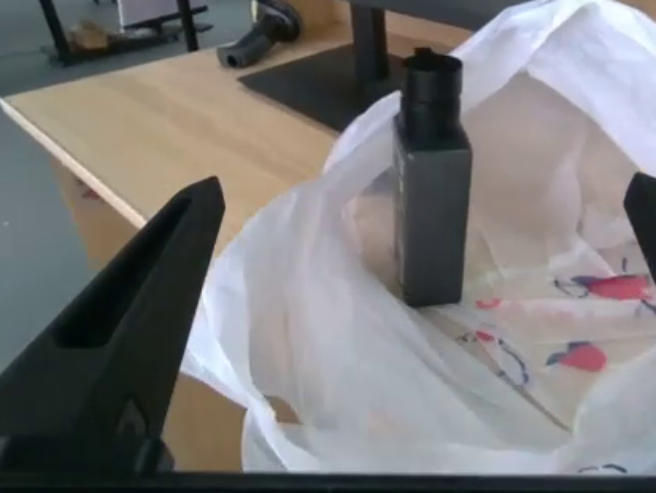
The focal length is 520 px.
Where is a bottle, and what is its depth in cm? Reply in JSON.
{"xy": [431, 188], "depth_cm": 26.6}
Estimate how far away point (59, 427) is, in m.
0.06
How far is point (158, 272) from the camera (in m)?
0.09
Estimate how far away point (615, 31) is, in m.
0.30
